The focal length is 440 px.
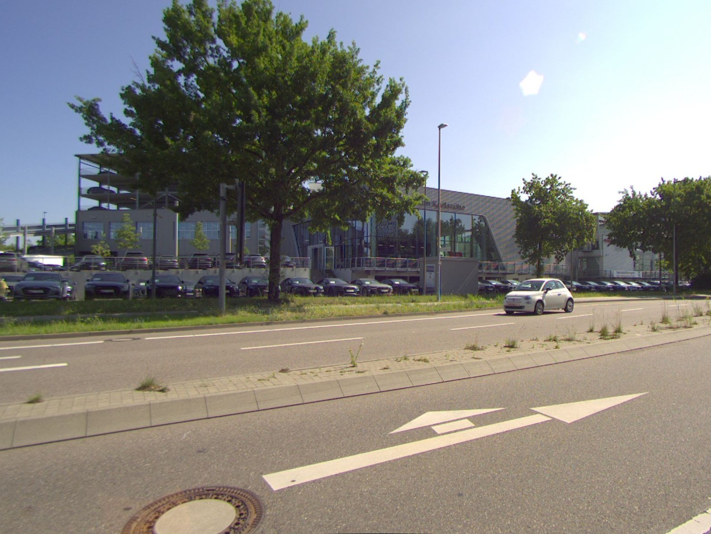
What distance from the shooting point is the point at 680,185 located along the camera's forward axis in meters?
41.3

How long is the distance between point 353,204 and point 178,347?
52.3 feet

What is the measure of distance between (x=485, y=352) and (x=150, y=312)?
13.3 metres

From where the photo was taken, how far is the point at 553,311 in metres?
17.3

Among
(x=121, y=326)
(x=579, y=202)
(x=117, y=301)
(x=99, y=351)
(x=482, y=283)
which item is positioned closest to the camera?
(x=99, y=351)

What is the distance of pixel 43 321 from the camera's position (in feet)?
44.1

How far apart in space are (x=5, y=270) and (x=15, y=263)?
71 cm

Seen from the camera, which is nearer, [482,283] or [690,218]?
[482,283]

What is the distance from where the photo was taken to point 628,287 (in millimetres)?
38176

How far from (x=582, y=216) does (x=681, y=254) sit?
2378 centimetres

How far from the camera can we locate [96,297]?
2030cm

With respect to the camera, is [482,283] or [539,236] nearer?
[539,236]

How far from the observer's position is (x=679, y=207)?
39.0 meters

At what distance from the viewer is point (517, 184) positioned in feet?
112

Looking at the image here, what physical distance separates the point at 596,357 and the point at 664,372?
1081 mm

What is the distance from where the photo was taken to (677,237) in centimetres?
3890

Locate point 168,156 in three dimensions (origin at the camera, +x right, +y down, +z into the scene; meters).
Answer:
(-6.97, -3.98, 16.90)

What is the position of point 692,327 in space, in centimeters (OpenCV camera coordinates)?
(852, 147, 1056)

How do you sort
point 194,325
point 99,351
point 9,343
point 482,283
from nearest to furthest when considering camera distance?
1. point 99,351
2. point 9,343
3. point 194,325
4. point 482,283

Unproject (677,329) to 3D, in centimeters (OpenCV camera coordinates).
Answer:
(774, 143, 1008)

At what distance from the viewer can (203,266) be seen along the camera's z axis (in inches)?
1587

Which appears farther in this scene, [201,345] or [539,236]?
[539,236]

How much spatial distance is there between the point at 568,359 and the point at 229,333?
8.20m
